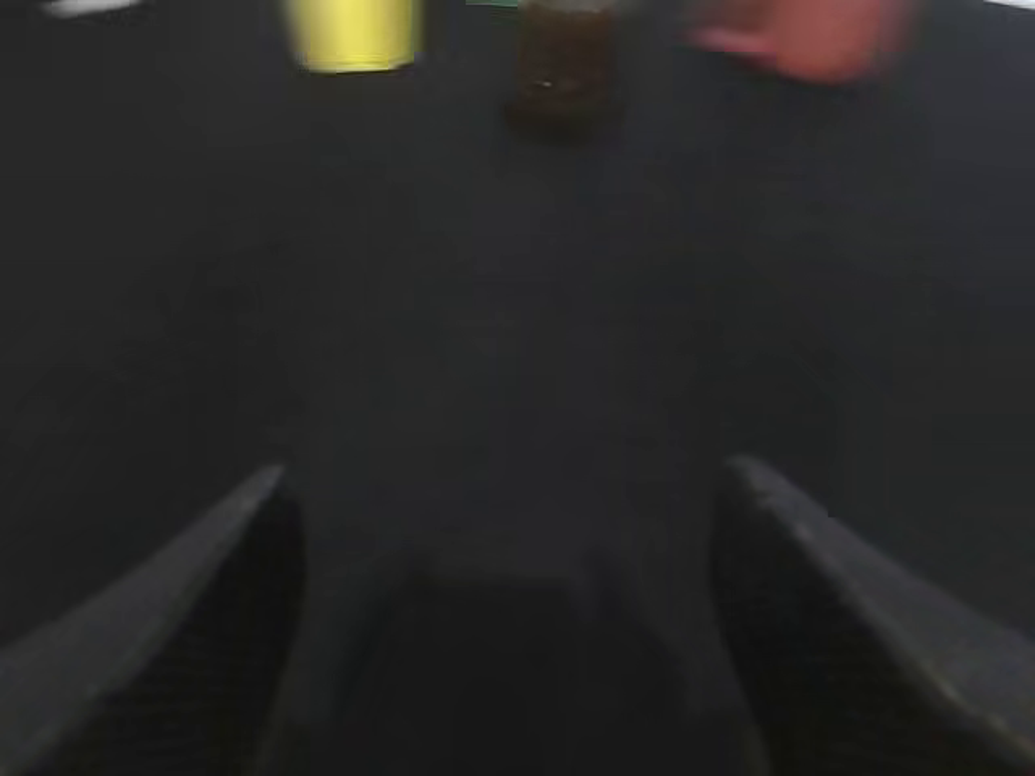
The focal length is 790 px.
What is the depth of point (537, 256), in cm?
35.0
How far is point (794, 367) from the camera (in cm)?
31.5
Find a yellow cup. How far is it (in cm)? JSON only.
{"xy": [351, 31], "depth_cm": 43.3}
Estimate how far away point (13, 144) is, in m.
0.39
